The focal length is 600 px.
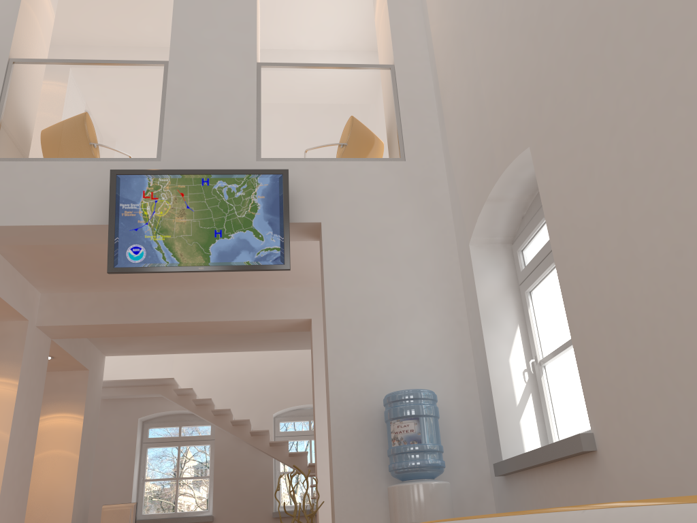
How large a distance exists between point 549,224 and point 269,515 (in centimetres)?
831

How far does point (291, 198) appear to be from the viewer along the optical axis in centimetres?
507

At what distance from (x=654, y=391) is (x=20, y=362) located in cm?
633

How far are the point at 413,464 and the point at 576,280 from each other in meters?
1.65

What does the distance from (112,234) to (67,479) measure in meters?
5.08

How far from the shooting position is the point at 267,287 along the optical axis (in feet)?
23.9

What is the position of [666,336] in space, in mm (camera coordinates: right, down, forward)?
(1199, 284, 2278)

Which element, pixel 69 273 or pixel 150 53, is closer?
pixel 69 273

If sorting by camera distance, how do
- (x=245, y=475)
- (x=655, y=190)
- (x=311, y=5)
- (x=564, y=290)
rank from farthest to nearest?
(x=245, y=475)
(x=311, y=5)
(x=564, y=290)
(x=655, y=190)

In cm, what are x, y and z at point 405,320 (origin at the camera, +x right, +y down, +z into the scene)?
(44, 46, 471)

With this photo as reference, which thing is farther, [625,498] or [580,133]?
[580,133]

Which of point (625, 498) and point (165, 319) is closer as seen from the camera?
point (625, 498)

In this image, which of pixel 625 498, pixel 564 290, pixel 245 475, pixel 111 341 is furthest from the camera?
pixel 245 475

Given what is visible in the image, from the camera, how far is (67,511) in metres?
7.96

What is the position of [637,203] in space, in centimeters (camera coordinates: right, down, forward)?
(117, -23, 245)

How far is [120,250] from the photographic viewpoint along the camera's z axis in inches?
182

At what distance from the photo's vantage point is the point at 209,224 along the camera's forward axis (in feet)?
15.5

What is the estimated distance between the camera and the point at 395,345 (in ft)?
15.2

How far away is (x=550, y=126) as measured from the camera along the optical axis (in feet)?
10.6

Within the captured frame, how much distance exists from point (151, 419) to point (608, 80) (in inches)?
392

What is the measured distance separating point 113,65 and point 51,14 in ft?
5.32

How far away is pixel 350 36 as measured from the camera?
8.50 metres

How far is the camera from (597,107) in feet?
9.01
